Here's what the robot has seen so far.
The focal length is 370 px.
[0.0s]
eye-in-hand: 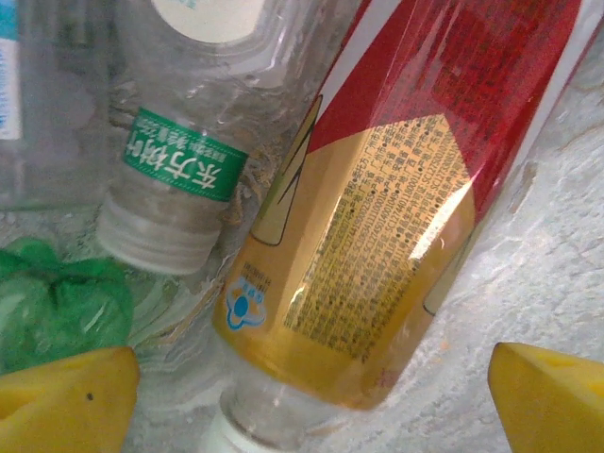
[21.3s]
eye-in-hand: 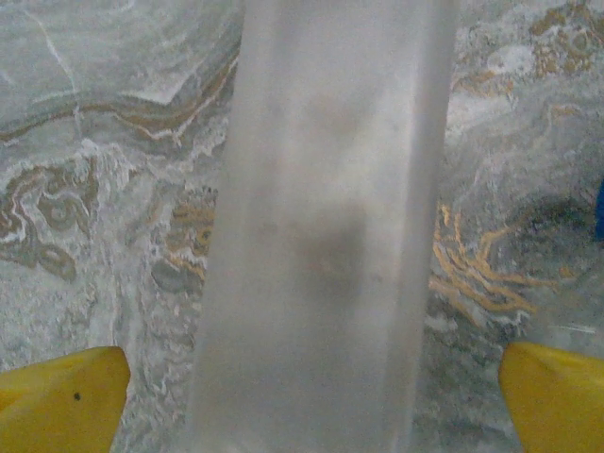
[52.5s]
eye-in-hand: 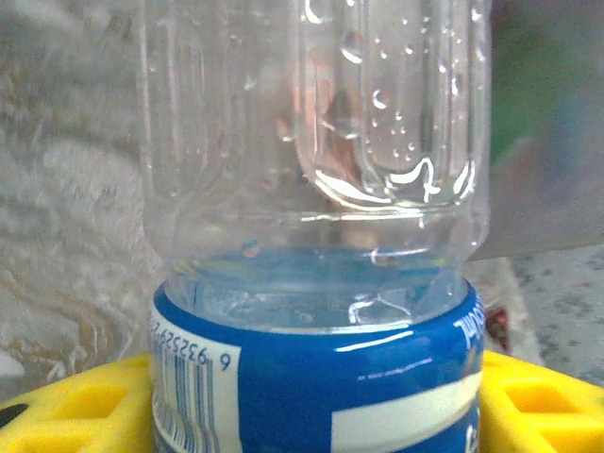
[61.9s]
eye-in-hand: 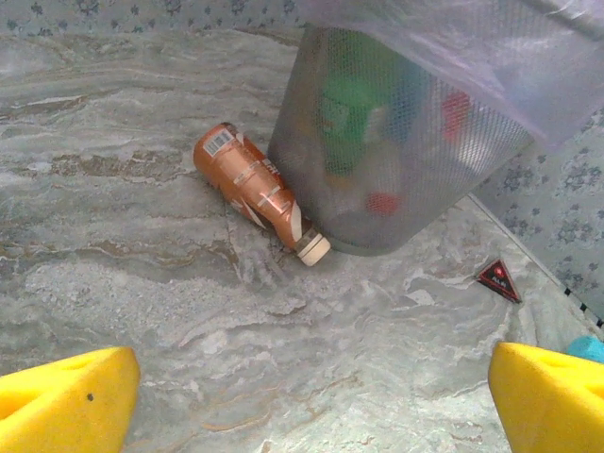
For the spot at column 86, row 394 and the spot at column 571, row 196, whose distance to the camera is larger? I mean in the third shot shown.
Of the spot at column 86, row 394 and the spot at column 571, row 196, the more distant from the viewpoint is the spot at column 571, row 196.
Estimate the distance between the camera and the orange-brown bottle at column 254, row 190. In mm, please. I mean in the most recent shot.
The depth at the orange-brown bottle at column 254, row 190 is 350 mm.
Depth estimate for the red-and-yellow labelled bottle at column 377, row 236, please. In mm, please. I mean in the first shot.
Measured from the camera, the red-and-yellow labelled bottle at column 377, row 236 is 94 mm away.
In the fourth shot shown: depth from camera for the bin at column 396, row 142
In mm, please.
The bin at column 396, row 142 has a depth from the camera of 301 mm.
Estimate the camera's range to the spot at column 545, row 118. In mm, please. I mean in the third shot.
In camera coordinates, the spot at column 545, row 118 has a depth of 224 mm.
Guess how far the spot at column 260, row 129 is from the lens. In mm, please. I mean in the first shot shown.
Along the camera's viewing axis, the spot at column 260, row 129 is 123 mm out.
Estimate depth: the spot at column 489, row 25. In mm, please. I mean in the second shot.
The camera sees the spot at column 489, row 25 at a depth of 141 mm.
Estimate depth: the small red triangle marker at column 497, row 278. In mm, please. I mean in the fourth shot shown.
The distance from the camera to the small red triangle marker at column 497, row 278 is 472 mm.
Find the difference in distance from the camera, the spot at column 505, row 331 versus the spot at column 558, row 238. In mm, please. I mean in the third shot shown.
With the spot at column 558, row 238 set to zero depth, the spot at column 505, row 331 sits at 190 mm.
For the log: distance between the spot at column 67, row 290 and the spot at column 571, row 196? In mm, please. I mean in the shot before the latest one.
The spot at column 571, row 196 lies at a distance from the spot at column 67, row 290 of about 319 mm.
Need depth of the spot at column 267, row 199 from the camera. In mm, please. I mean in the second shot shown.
The spot at column 267, row 199 lies at roughly 143 mm from the camera.
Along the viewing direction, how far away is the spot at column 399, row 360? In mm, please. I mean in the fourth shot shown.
The picture puts the spot at column 399, row 360 at a depth of 358 mm.
